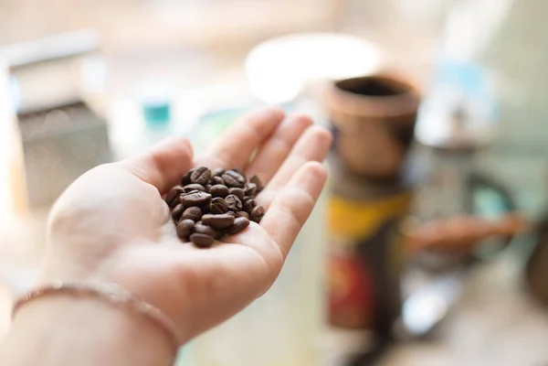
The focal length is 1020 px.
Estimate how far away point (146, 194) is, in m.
0.505
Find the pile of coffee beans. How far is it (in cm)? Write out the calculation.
Pixel: (214, 204)
Edge pixels: (172, 215), (261, 189)
Size in pixels = sqrt((261 - 172)^2 + (215 - 189)^2) = 93 px
Real size ≈ 4.7 cm
Depth = focal length * real size / size in pixels = 1020 * 4.7 / 93 = 51.5 cm
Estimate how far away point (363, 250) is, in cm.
72.0
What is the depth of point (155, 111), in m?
0.666
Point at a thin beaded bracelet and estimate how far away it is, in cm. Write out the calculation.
Pixel: (109, 297)
Edge pixels: (28, 292), (173, 321)
Size in pixels = sqrt((173 - 28)^2 + (321 - 292)^2) = 148 px
Real size ≈ 6.5 cm
Depth = focal length * real size / size in pixels = 1020 * 6.5 / 148 = 44.8 cm
